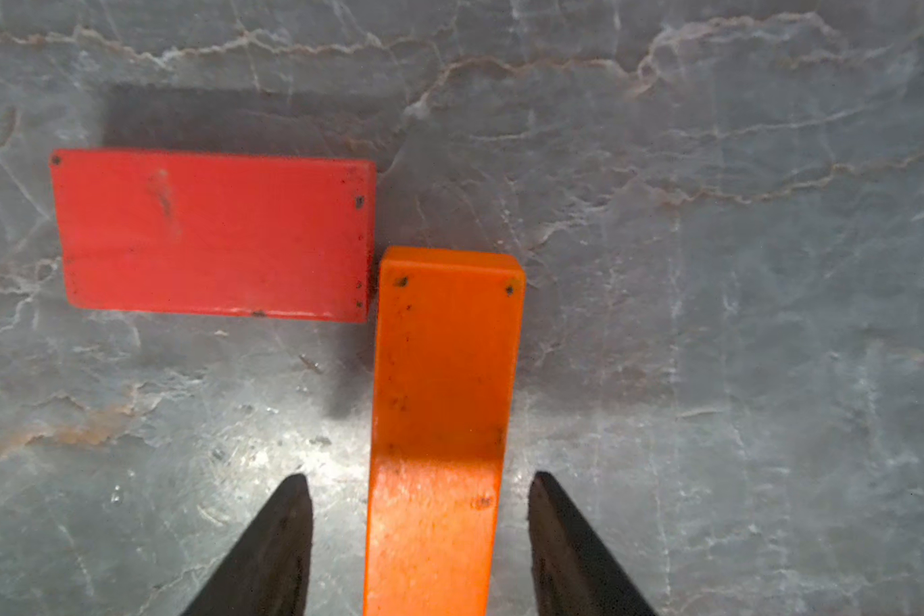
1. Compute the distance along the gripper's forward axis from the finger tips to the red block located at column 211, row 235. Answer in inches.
0.7 in
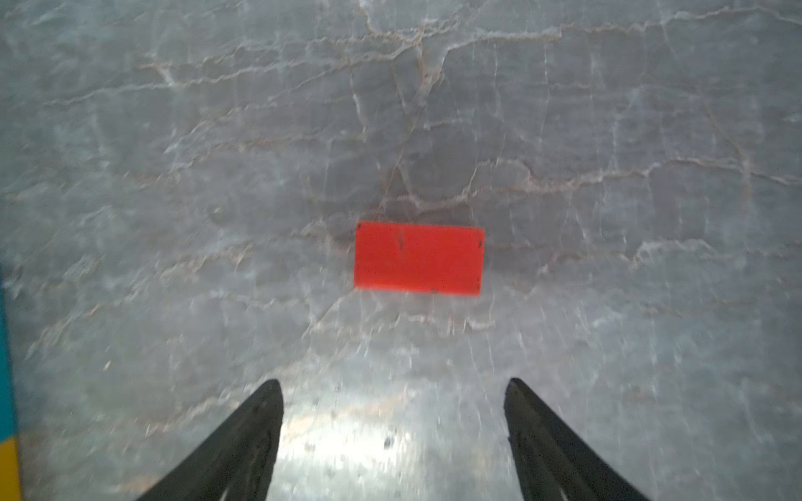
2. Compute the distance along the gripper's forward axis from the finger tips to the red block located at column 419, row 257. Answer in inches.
2.1 in
